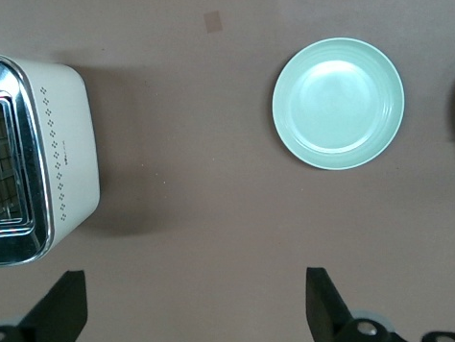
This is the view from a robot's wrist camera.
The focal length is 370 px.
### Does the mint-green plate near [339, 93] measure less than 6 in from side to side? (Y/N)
N

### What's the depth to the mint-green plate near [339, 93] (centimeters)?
Around 57.7 cm

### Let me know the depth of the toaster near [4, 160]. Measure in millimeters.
Around 432 mm

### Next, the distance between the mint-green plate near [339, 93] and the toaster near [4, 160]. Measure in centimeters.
Around 47.0 cm

